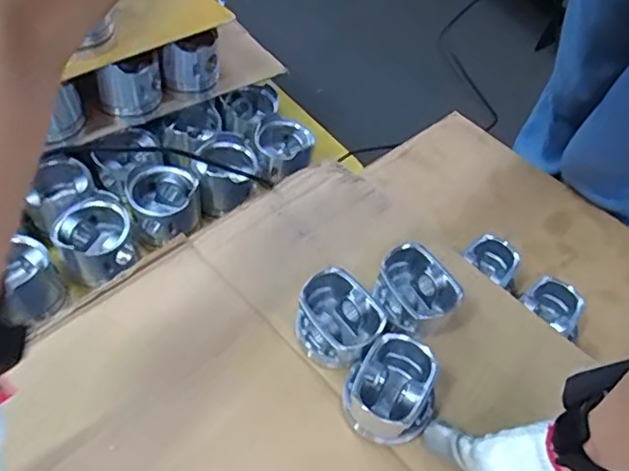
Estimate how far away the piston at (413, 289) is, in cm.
53.9
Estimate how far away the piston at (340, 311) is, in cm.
51.5
